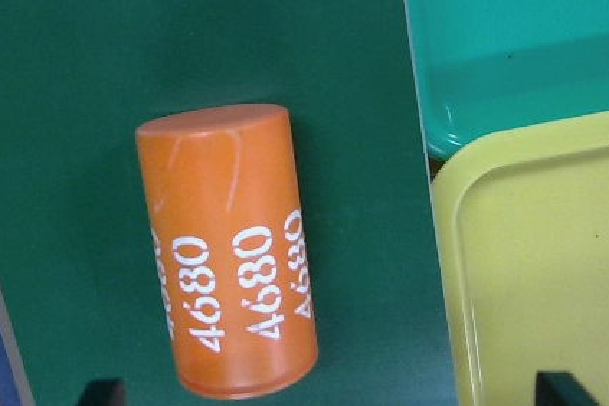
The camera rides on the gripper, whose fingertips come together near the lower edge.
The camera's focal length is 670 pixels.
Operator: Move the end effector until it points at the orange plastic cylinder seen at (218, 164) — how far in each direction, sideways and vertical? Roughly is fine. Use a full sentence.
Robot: To point right at the orange plastic cylinder, I need to shift 27 mm to the left and 51 mm up.
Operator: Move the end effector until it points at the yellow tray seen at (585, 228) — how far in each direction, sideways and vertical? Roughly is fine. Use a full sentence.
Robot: To point right at the yellow tray, I need to shift 130 mm to the right and 5 mm up.
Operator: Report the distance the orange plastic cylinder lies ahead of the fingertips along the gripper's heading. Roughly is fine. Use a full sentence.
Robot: Along where the gripper points, the separation between its tips and the orange plastic cylinder is 24 mm.
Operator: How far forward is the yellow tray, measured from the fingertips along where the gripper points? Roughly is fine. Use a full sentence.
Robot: The remaining forward travel before the fingers are even with the yellow tray is 150 mm.
